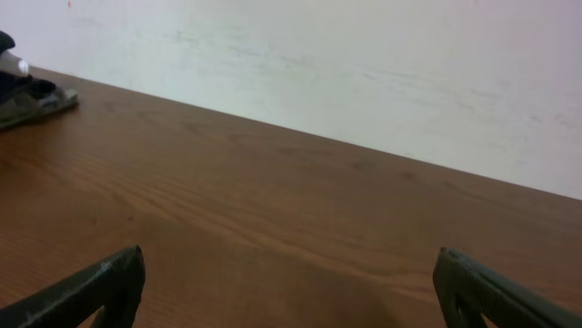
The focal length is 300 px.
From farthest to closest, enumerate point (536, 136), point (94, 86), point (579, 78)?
point (94, 86)
point (536, 136)
point (579, 78)

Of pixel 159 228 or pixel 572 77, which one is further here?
pixel 572 77

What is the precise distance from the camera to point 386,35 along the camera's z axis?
0.518m

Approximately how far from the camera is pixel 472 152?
0.564m

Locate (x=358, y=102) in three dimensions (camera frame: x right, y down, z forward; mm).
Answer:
(139, -119, 582)

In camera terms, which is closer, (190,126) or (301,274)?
(301,274)

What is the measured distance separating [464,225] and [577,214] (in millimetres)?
251

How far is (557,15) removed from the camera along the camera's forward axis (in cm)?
44.5

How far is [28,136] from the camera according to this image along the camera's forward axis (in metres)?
0.469

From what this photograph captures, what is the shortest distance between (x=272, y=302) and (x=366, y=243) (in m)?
0.147

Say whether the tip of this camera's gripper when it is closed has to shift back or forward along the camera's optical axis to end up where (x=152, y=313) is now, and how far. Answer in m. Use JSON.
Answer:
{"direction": "forward", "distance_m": 0.157}

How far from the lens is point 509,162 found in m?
0.553

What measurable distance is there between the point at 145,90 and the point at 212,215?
48.0 centimetres

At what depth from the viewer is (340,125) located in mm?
612

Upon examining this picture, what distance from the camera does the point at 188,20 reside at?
603mm

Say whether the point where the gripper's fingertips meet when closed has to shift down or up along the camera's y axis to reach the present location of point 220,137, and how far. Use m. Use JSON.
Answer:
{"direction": "up", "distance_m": 0.084}

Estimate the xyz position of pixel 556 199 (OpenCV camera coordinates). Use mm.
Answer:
(495, 69, 540)

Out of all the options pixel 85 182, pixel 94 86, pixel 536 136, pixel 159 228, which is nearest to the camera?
pixel 159 228

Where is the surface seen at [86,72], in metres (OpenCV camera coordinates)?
(-0.503, -0.225, 0.729)

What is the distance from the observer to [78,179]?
393mm

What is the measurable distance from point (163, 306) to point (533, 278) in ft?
1.382

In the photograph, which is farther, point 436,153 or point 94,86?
point 94,86

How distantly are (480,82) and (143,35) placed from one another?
68.4cm

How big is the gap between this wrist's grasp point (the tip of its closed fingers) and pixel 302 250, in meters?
0.258

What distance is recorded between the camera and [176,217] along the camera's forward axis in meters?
0.360

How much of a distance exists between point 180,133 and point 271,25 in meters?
0.268

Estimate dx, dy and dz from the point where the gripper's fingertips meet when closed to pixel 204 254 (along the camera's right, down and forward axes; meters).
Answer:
(-0.090, 0.064, 0.221)
